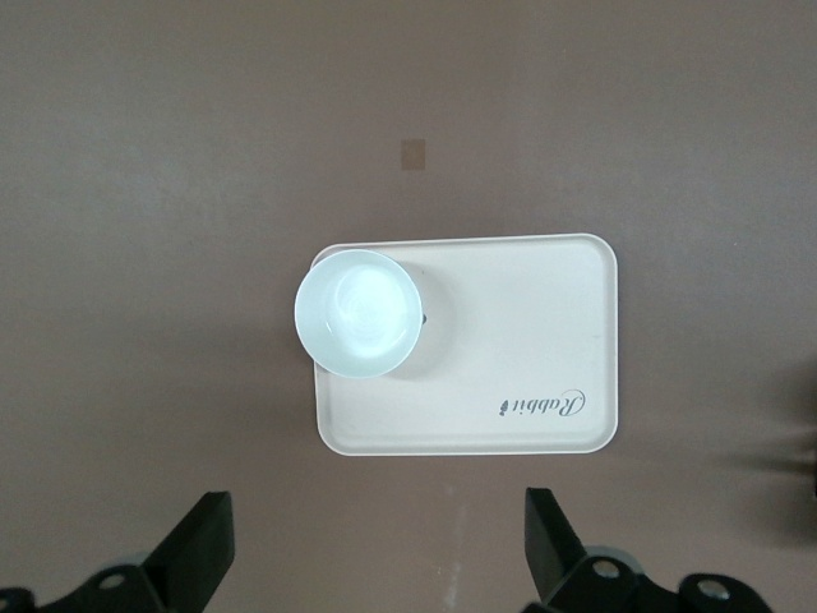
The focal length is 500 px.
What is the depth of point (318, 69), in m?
0.494
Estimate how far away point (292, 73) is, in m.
0.496
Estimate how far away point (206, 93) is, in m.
0.505
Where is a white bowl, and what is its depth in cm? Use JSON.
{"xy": [359, 307], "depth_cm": 49.3}
